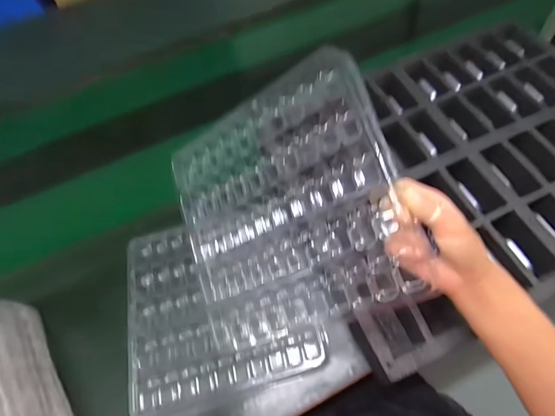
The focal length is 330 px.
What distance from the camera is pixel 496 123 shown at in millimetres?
503

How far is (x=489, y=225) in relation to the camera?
0.418 meters

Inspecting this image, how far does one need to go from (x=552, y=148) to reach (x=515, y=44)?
0.244m

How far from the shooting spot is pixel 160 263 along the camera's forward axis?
54.0 cm

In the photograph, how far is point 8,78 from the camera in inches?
32.25

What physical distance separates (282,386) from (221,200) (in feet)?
0.849

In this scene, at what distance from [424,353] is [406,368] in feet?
0.086

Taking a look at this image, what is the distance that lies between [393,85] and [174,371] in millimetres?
552

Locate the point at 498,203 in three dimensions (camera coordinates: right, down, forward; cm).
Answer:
(30.5, -0.6, 43.6)

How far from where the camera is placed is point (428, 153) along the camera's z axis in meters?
0.488

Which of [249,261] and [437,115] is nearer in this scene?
[249,261]

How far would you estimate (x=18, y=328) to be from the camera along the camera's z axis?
48.1 centimetres

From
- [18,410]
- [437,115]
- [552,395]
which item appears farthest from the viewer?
[437,115]

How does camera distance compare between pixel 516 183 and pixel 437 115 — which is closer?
pixel 516 183

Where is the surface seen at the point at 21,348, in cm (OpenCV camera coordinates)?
(-32.8, 18.2, 46.2)

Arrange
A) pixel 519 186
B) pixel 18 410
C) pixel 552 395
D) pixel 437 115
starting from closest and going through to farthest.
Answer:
pixel 552 395 → pixel 18 410 → pixel 519 186 → pixel 437 115

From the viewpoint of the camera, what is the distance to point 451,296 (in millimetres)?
330

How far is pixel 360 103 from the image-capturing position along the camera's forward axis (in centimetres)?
32.8

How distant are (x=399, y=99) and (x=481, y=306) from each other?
36.5 centimetres

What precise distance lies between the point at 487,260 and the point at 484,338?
88mm

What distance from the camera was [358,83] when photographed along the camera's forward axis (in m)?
0.328

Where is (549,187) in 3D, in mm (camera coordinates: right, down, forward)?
(372, -28, 427)

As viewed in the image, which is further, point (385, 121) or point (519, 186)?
point (385, 121)
